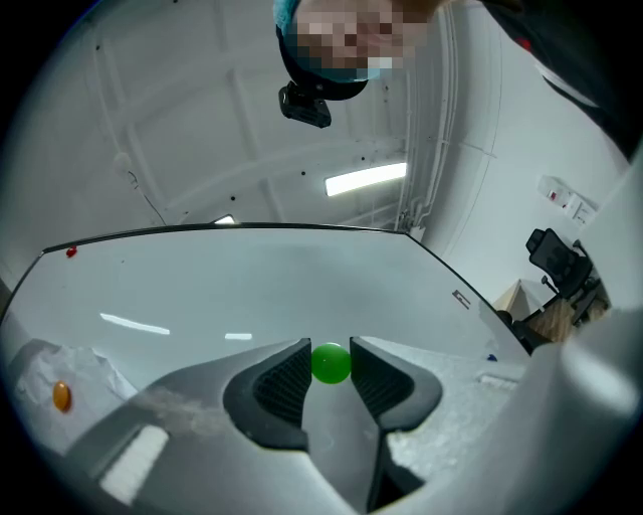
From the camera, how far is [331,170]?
2.147m

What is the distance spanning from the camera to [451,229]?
2.516 meters

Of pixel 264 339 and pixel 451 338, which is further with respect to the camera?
pixel 451 338

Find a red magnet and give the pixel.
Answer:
(71, 251)

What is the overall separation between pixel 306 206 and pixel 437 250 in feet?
9.785

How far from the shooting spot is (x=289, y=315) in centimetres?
16.4

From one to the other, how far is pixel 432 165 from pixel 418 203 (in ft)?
2.456

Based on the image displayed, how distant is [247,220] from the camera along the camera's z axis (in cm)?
208.9

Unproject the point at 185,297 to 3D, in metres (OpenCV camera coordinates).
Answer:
(-0.161, 0.043, 0.135)

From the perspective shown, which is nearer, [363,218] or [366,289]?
[366,289]

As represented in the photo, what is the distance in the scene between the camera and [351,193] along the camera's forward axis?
2.482 meters

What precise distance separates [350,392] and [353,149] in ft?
8.832

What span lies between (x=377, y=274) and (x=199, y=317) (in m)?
0.280

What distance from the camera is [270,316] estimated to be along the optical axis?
156mm

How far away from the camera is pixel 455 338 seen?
19.3 centimetres

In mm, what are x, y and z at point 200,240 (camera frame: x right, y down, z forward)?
(-215, -32, 217)

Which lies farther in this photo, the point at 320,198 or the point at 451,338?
the point at 320,198

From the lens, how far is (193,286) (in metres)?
0.150
